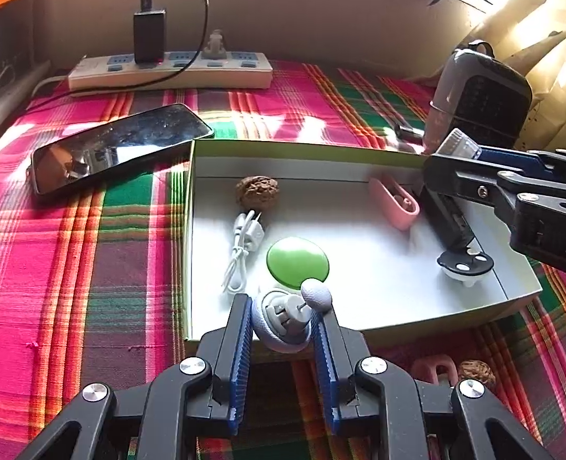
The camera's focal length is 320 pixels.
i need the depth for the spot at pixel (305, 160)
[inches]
I'd say 9.6 inches.
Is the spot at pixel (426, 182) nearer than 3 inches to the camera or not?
No.
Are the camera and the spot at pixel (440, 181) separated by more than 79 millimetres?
Yes.
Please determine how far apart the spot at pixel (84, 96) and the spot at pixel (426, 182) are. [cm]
approx 37.6 centimetres
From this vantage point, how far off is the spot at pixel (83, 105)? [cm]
I'd say 29.8 centimetres.
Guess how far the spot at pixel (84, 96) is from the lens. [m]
Close to 0.312 metres.
